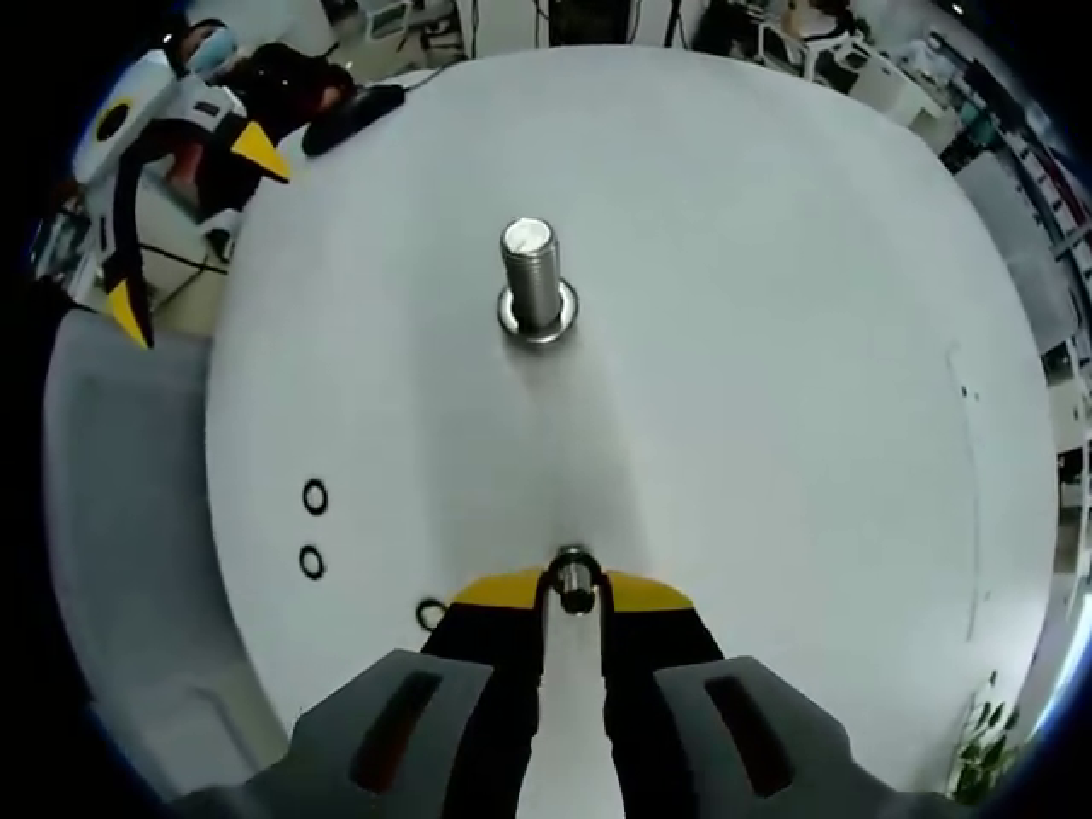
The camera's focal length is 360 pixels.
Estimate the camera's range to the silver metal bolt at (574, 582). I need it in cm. 11.9 centimetres.
